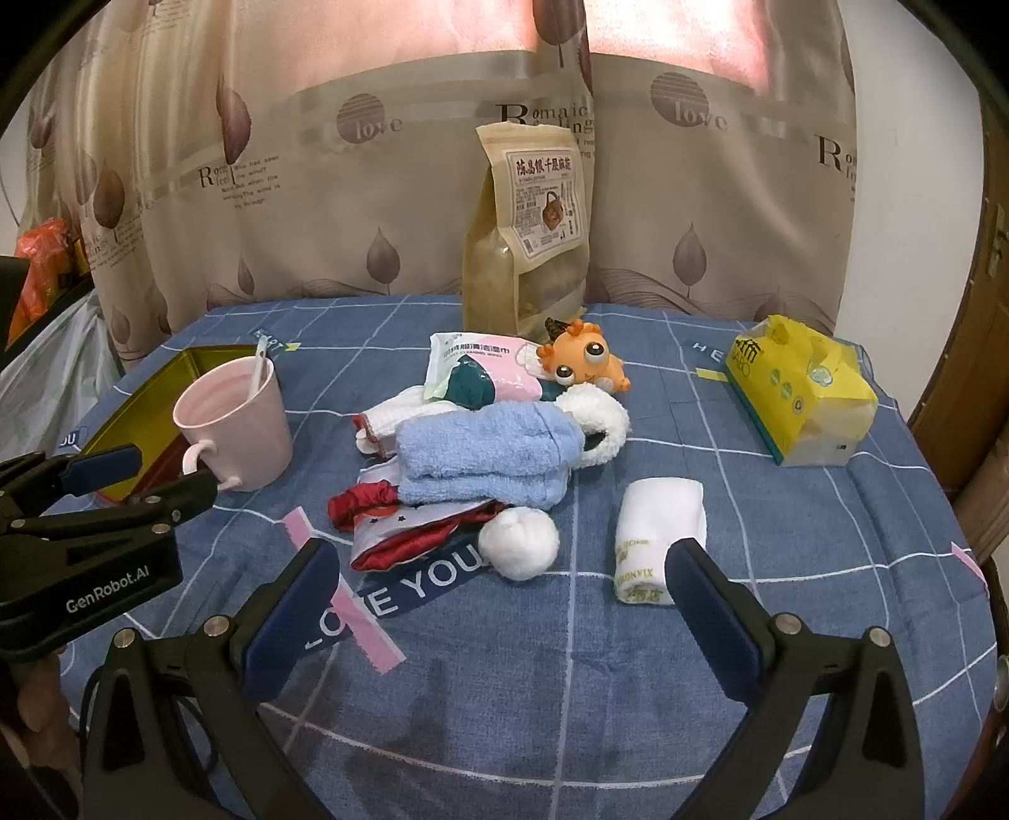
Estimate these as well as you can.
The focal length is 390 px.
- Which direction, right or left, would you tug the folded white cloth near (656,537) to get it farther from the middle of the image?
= right
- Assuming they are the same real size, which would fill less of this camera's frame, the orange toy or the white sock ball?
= the orange toy
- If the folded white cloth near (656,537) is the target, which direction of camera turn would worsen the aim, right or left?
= left
